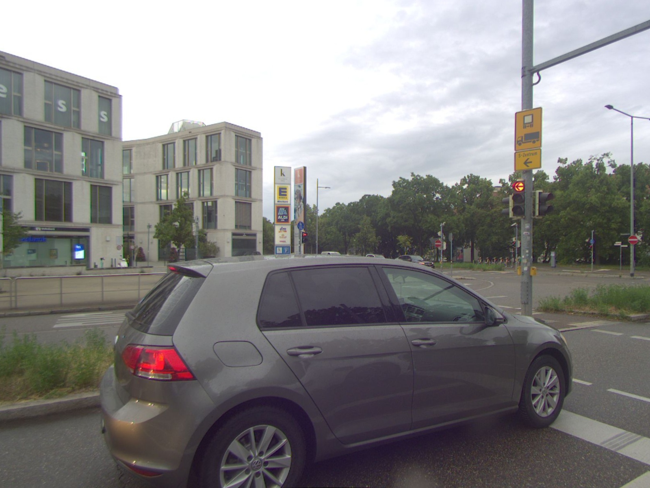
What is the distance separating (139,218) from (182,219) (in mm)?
39152

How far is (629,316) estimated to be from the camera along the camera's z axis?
9501mm

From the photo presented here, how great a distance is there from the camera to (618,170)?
52.9 m

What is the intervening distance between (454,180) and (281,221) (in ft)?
148

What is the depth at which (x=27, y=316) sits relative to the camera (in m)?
10.5

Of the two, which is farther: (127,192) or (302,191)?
(127,192)

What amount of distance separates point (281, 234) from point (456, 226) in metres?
29.8

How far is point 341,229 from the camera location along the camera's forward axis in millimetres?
75353

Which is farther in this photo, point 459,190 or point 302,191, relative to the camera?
point 459,190

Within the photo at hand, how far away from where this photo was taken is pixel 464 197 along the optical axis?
71352 mm

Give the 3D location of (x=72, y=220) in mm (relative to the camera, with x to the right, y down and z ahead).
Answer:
(-21927, -1976, 35195)

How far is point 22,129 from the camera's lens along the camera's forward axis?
107 ft

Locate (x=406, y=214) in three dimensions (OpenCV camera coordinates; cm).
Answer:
(1245, -426, 6056)

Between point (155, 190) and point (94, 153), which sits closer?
point (94, 153)

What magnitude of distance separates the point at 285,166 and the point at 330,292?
37.3 m

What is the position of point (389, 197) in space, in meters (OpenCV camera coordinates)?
(10.15, -6.98, 62.73)

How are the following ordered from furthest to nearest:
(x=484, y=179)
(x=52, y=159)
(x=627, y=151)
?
1. (x=484, y=179)
2. (x=52, y=159)
3. (x=627, y=151)

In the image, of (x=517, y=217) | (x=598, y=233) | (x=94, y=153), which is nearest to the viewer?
(x=94, y=153)

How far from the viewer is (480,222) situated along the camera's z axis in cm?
6258

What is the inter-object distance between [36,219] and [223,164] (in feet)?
66.8

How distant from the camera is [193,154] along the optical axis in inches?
2025

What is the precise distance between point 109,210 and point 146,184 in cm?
1909

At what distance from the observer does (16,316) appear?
10384 millimetres
